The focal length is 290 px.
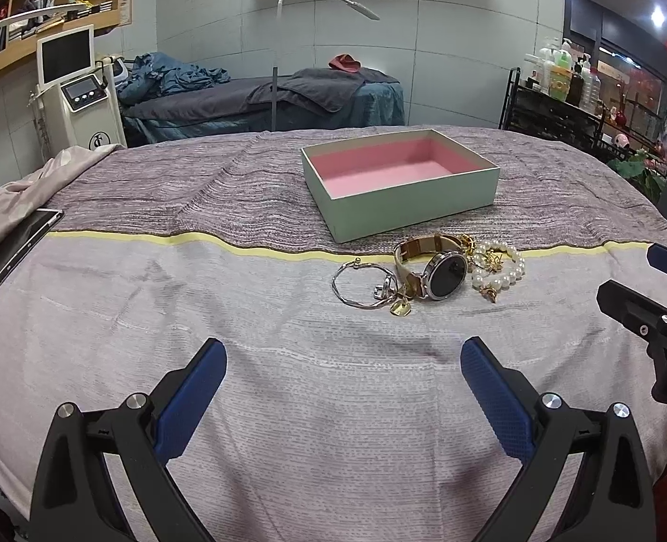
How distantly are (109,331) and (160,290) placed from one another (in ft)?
0.196

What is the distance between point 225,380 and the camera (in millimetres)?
161

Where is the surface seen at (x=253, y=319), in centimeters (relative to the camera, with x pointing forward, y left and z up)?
(19.6, 5.5, -3.4)

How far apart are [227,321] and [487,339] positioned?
0.592ft

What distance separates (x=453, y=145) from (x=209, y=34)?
2.214m

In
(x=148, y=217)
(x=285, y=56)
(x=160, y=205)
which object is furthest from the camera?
(x=285, y=56)

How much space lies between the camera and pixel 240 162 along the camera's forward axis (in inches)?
16.60

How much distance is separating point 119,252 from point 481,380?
0.333 metres

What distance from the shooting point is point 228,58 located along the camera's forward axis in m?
1.549

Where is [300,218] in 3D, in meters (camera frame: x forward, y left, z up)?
(0.309, 0.036, 0.056)

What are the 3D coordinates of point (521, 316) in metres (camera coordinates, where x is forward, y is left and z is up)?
(0.184, -0.140, -0.036)

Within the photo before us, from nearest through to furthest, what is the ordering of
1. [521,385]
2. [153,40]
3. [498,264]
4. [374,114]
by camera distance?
[521,385]
[498,264]
[374,114]
[153,40]

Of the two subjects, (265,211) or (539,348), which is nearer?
(539,348)

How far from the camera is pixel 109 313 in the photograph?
19.2cm

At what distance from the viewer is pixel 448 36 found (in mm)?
976

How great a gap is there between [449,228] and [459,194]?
0.129 ft

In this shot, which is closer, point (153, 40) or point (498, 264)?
point (498, 264)

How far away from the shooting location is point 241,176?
0.385 meters

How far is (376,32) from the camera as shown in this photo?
112.0 centimetres

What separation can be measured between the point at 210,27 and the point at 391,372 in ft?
7.944

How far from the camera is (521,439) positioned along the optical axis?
5.7 centimetres

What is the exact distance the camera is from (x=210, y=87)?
1383 millimetres

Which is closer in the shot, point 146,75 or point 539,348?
point 539,348
